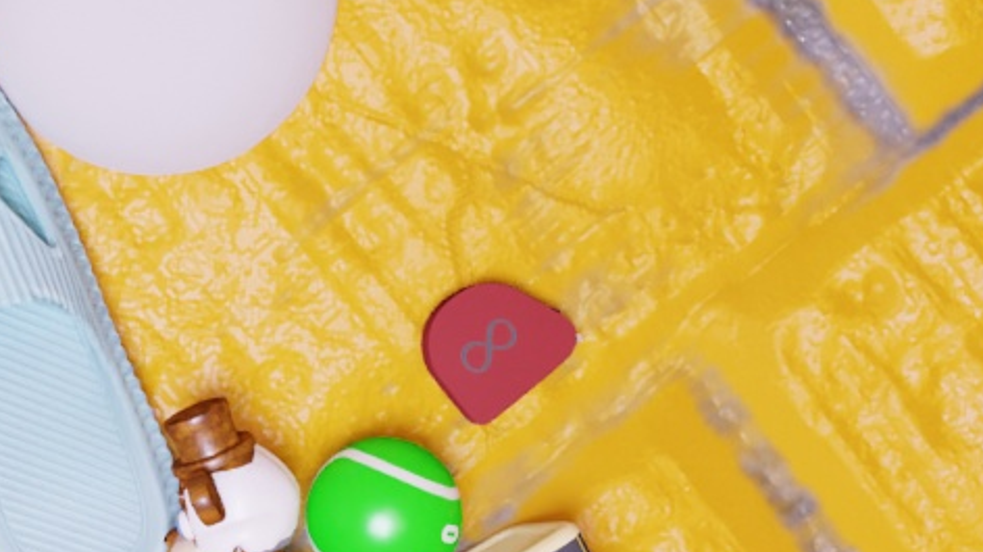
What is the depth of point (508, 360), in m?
0.793
